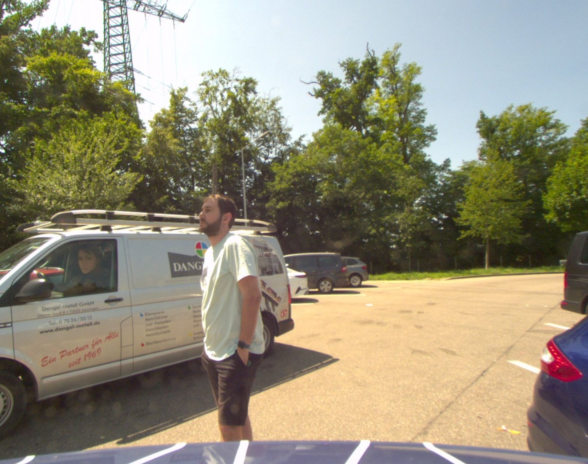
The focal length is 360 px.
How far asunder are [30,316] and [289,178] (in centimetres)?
2530

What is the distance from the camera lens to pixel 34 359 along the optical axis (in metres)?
2.82

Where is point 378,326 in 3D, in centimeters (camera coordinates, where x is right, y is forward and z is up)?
(192, 859, -225)

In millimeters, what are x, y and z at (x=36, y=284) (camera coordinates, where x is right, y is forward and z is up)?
(-2454, 3058, -489)

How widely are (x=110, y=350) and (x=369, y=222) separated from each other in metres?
25.4

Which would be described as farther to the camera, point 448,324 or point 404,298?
point 404,298

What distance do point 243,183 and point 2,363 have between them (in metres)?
31.6

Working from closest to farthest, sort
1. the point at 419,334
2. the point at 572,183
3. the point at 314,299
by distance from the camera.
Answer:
the point at 419,334
the point at 314,299
the point at 572,183

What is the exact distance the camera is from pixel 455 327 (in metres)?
8.48

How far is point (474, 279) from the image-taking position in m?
22.6

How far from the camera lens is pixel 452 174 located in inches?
1839

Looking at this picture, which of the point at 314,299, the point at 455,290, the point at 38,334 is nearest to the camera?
the point at 38,334

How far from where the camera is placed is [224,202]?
2755cm

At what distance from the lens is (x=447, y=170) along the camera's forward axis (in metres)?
42.5

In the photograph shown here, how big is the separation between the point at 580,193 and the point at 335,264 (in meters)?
22.8

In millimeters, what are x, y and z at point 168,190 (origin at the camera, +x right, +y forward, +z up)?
(-9137, 24914, 2973)

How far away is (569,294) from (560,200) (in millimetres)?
25676

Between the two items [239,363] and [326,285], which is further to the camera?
[326,285]

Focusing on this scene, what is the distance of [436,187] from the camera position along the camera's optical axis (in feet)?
129

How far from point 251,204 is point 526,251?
29.1 m

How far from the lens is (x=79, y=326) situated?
10.4ft

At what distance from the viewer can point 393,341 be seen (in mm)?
7056

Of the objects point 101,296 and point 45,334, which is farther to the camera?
point 101,296
